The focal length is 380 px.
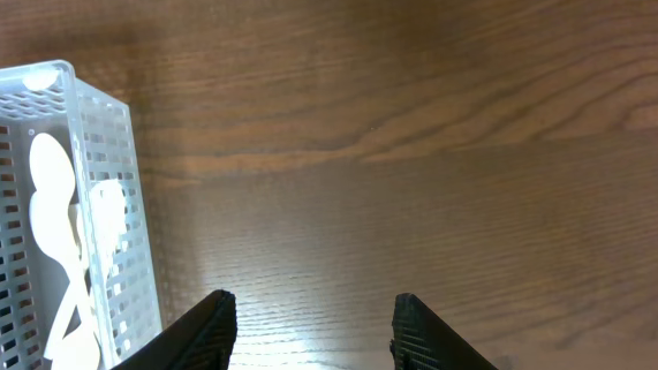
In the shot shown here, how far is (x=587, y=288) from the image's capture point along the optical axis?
12.83 inches

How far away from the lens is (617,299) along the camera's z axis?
0.326 m

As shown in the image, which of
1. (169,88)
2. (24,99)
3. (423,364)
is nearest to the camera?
(423,364)

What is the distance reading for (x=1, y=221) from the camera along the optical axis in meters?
0.290

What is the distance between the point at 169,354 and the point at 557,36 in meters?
0.373

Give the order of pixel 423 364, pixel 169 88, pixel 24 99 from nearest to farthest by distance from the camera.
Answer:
pixel 423 364, pixel 24 99, pixel 169 88

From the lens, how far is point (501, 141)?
0.322 meters

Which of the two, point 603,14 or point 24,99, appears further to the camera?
point 603,14

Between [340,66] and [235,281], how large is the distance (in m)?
0.207

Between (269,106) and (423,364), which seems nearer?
(423,364)

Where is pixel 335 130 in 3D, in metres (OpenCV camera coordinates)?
(0.006, -0.046, 0.321)

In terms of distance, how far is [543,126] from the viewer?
32.3 cm

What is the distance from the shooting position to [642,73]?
322 millimetres

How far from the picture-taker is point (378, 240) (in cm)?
32.4

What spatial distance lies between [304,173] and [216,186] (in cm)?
7.8

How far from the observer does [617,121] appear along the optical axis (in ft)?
1.060

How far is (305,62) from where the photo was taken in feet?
1.047

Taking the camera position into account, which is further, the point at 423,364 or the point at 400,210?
the point at 400,210

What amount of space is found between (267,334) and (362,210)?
13.7cm

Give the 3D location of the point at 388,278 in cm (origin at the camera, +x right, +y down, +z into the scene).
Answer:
(5.1, 8.0, 32.5)

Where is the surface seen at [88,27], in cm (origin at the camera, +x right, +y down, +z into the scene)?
(-21.2, -13.9, 31.6)

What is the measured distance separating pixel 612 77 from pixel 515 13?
9.8cm

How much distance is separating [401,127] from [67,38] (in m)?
0.303
